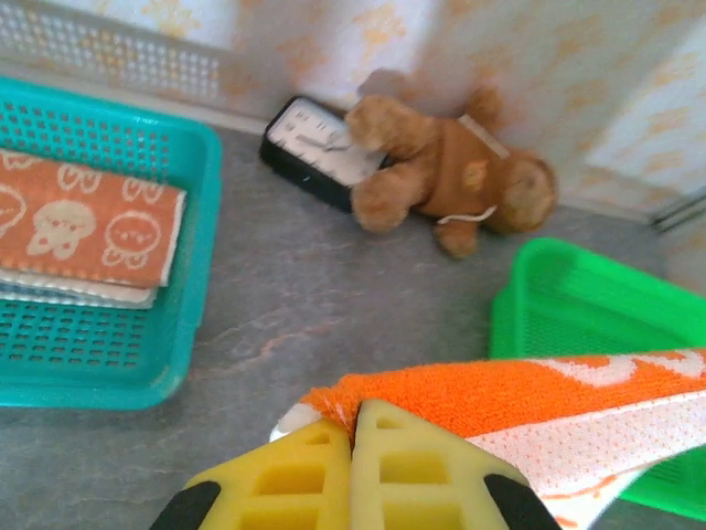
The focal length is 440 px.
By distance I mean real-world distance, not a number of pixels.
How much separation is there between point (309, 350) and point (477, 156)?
315mm

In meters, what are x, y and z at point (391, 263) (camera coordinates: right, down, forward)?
(0.054, -0.003, 0.543)

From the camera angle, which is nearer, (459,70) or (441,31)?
(441,31)

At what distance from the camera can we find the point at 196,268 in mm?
350

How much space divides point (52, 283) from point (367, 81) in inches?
16.03

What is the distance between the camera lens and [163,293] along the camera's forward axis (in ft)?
1.412

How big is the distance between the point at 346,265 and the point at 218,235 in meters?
0.151

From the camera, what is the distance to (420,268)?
1.815 ft

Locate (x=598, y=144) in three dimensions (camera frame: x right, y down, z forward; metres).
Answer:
(0.367, -0.178, 0.630)

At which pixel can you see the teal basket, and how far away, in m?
(205, 222), 0.369 m

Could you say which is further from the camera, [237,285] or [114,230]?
[237,285]

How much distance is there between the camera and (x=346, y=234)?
53.9cm

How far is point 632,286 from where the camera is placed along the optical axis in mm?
546

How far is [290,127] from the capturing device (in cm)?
53.9

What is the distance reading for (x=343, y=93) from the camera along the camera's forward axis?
21.75 inches

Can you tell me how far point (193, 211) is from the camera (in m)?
0.400

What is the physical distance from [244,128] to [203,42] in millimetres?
110

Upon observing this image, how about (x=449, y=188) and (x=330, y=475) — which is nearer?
(x=330, y=475)
